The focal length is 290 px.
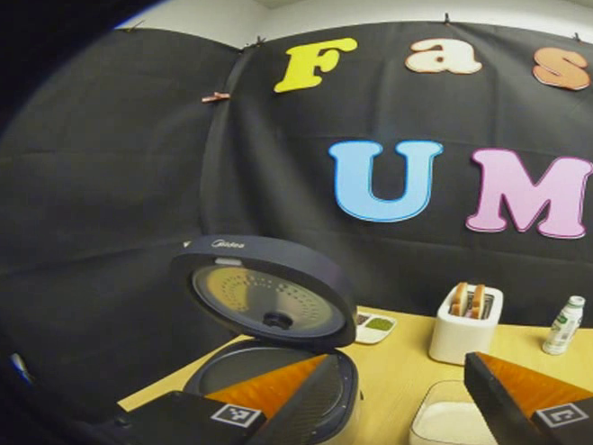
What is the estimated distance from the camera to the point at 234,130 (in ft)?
3.27

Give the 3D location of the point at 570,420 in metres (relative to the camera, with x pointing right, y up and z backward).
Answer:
(0.072, -0.068, -0.034)

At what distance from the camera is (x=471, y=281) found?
0.69 meters

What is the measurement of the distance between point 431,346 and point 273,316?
38.3 cm

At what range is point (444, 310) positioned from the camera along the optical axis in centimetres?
50.4

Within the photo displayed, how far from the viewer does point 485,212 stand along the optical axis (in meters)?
0.64

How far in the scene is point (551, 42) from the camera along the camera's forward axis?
1.386ft

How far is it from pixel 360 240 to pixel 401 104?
1.543ft

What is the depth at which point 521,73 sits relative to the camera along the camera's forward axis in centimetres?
50.4

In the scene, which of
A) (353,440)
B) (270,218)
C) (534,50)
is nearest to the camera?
(353,440)

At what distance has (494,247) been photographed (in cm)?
64.1

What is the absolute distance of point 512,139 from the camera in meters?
0.56

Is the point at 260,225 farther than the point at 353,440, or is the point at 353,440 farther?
the point at 260,225

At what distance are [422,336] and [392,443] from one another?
1.263ft

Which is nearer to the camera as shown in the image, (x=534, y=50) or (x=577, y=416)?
(x=577, y=416)

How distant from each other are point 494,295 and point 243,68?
1.18 m

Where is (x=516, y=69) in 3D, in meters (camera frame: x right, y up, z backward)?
(0.534, 0.510, -0.510)

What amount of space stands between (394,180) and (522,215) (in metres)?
0.38

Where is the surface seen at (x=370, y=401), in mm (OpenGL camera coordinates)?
(103, -367, -416)

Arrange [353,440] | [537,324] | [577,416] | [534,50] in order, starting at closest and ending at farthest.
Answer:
[577,416] → [353,440] → [534,50] → [537,324]

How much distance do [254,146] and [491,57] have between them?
0.80 m

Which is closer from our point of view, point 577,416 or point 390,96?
point 577,416

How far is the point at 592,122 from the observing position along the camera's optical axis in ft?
1.38
